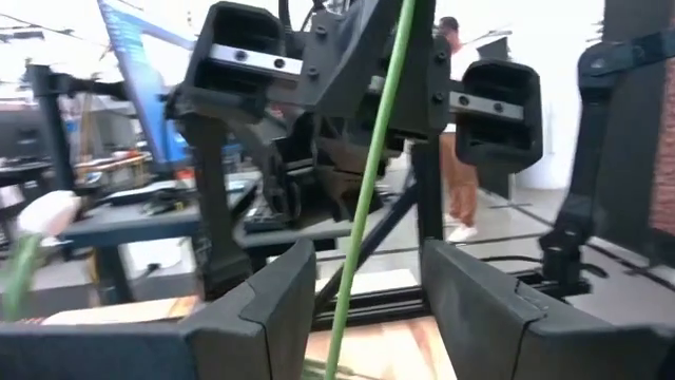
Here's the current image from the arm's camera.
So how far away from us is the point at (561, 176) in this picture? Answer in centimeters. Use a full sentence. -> Along the camera's viewing axis, the point at (561, 176) is 369.0 cm out.
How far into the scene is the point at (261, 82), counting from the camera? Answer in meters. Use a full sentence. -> The point at (261, 82) is at a depth of 0.184 m.
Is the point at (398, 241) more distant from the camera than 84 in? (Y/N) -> Y
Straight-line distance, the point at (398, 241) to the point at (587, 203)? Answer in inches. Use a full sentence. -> The real-world distance between the point at (398, 241) and the point at (587, 203) is approximately 97.0 in.
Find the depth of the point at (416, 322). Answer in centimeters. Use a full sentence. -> The point at (416, 322) appears at a camera distance of 57.0 cm.
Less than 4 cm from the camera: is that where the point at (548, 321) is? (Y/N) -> N
